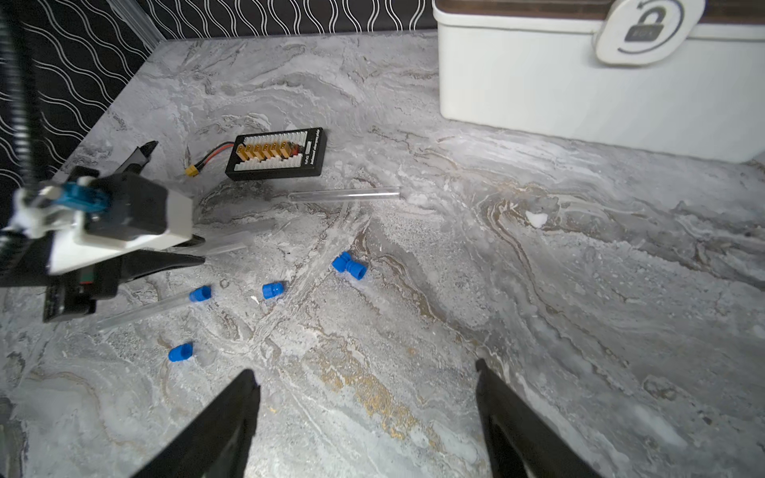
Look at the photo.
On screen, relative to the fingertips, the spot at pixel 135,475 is lower.
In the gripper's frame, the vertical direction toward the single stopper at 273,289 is down.
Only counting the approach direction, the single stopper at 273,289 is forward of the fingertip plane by 185 mm.
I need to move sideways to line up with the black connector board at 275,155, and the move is 141 mm left.
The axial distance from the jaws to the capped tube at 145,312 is 199 mm.
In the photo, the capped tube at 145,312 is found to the left of the gripper.
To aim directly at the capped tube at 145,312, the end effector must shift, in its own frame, down.
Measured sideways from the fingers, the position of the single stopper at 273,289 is 114 mm left.
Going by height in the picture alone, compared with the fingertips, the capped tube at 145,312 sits higher.
